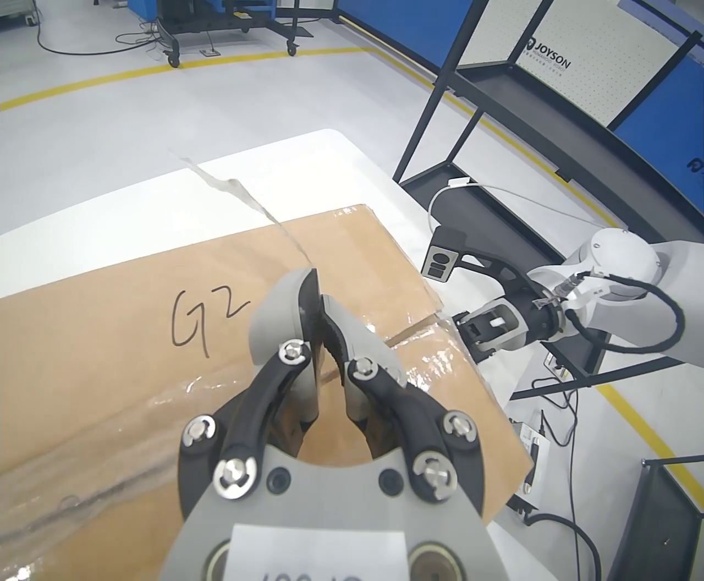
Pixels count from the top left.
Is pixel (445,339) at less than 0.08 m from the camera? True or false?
False.
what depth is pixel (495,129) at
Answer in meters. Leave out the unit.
2.280
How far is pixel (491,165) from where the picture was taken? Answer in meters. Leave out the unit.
1.939
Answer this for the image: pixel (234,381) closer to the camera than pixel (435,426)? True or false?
False.
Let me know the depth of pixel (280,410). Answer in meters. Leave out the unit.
0.079
